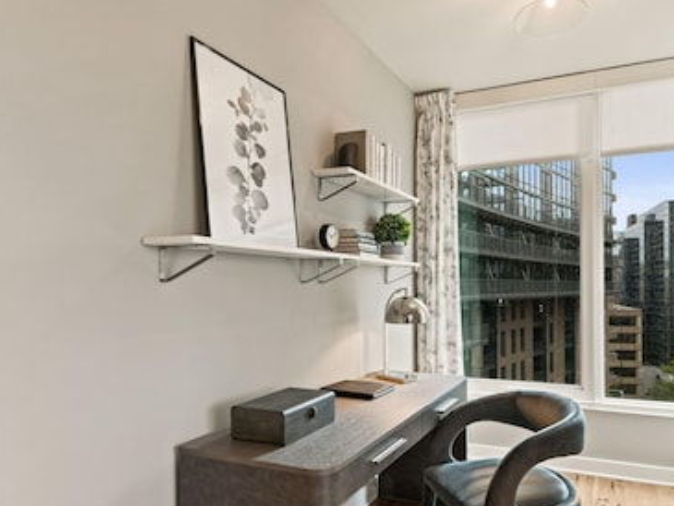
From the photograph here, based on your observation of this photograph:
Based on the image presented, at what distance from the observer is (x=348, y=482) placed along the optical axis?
149cm

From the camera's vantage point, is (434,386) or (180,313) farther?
(434,386)

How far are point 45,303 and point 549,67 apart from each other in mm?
3079

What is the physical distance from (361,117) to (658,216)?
6.55ft

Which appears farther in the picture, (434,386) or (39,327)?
(434,386)

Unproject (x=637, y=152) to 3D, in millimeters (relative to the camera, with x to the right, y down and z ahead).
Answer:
(1957, -653, 3078)

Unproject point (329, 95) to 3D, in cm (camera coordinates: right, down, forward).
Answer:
(-2, -80, 267)

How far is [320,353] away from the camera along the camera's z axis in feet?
8.07

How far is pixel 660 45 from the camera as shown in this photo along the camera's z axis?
9.17 ft

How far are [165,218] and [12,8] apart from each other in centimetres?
63

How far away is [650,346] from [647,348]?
1.0 inches

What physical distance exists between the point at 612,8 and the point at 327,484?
2613 mm

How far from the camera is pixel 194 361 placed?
1777 millimetres

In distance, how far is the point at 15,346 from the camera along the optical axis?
4.26 feet

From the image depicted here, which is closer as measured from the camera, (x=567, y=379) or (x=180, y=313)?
(x=180, y=313)

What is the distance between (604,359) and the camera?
10.3 feet

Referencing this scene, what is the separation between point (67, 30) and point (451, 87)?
2.69 metres

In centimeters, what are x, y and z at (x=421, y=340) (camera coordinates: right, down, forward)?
(62, 63, 353)

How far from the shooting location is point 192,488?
63.9 inches

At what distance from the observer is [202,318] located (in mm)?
1820

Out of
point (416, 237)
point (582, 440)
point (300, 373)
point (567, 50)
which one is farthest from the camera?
point (416, 237)

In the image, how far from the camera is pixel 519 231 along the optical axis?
3.56 meters

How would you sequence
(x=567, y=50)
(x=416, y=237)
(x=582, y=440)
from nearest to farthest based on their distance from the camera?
(x=582, y=440), (x=567, y=50), (x=416, y=237)
